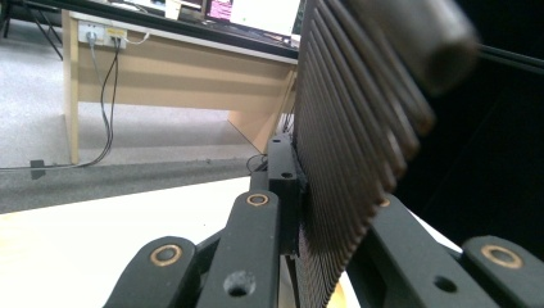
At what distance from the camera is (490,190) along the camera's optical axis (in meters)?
0.980

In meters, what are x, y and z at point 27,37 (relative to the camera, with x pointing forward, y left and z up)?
(2.689, 2.368, 1.125)

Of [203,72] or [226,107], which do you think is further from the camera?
[226,107]

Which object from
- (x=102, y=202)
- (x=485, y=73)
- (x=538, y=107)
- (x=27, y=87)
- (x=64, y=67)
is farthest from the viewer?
(x=27, y=87)

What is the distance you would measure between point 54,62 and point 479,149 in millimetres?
3050

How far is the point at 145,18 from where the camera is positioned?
36.12 inches

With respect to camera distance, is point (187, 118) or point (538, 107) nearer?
point (538, 107)

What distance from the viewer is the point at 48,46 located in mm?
2645

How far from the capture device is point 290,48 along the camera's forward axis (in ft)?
4.342

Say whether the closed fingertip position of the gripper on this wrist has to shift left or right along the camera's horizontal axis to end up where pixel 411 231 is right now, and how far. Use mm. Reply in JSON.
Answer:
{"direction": "right", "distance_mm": 21}

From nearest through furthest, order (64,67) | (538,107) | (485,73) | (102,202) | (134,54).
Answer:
1. (102,202)
2. (538,107)
3. (485,73)
4. (134,54)
5. (64,67)

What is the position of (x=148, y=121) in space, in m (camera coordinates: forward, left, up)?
(1.935, 0.855, 0.224)

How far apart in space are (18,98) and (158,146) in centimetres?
94.1

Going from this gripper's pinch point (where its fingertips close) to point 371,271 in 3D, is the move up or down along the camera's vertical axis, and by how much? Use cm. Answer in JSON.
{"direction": "down", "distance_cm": 2.1}

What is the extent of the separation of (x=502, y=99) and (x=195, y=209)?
3.573ft

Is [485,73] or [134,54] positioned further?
[134,54]

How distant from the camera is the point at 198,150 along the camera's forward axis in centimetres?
180.6

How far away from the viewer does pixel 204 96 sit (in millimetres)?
1547

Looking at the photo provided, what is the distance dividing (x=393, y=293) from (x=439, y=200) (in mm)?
1255

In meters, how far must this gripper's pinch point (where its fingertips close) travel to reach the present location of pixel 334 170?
0.045

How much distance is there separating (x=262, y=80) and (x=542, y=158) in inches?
51.41

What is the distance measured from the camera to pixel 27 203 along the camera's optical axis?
1.107 meters

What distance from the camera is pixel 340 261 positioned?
2.42 inches

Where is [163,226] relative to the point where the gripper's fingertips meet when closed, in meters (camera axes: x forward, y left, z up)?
(0.234, 0.145, -0.085)

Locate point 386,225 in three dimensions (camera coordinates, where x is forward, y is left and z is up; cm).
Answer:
(6.5, -2.7, -1.7)

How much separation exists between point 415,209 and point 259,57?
3.646 feet

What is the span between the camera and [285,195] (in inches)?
3.63
